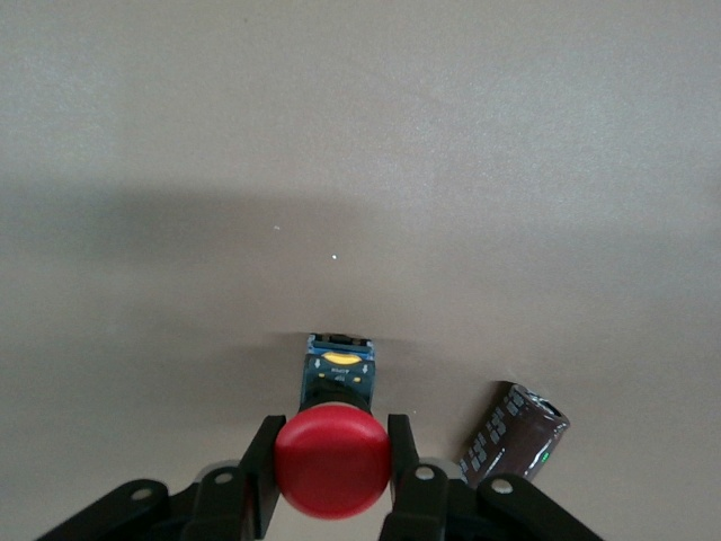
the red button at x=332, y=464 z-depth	0.135 metres
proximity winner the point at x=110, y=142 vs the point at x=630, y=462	the point at x=110, y=142
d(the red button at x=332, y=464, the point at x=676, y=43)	0.222 metres
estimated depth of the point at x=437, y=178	0.193 metres
